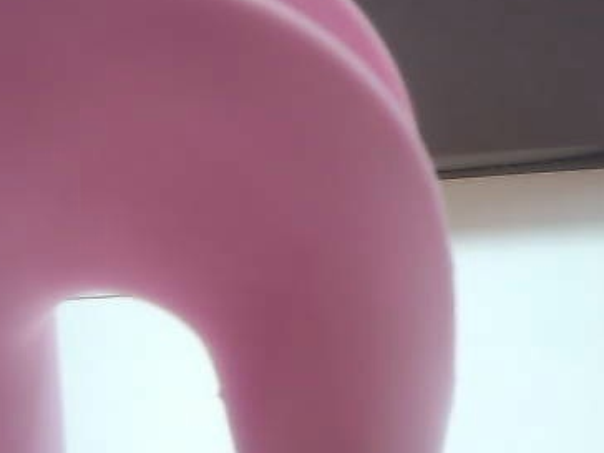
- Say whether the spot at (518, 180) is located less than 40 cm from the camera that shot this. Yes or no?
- no
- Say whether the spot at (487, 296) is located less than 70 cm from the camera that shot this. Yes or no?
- yes
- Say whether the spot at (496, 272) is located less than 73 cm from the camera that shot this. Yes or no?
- yes
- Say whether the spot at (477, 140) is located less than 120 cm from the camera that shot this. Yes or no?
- yes
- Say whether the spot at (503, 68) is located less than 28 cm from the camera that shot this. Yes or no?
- no
